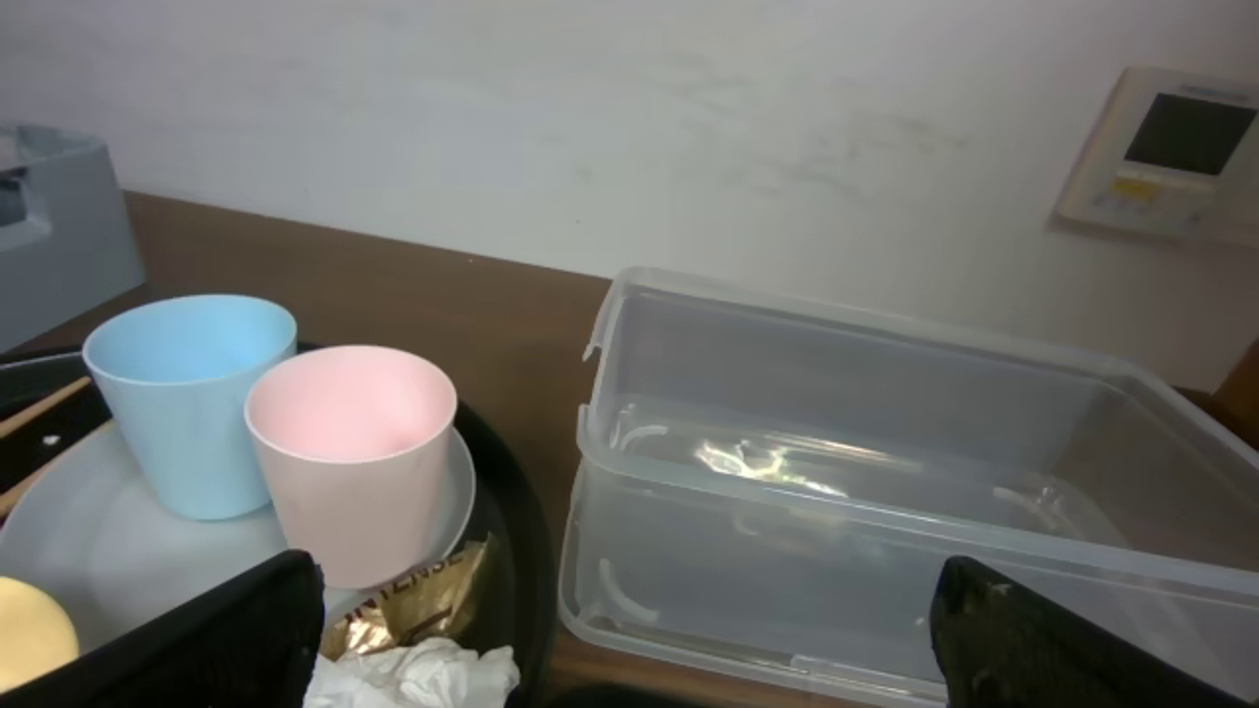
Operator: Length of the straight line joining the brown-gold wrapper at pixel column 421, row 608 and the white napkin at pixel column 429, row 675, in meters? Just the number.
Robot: 0.047
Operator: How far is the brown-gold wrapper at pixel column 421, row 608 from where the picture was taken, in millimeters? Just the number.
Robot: 247
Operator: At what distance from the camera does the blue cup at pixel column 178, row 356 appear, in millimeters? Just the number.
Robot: 293
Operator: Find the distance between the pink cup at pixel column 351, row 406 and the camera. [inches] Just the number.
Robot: 11.0
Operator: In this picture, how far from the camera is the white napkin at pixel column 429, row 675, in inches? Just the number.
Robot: 8.0
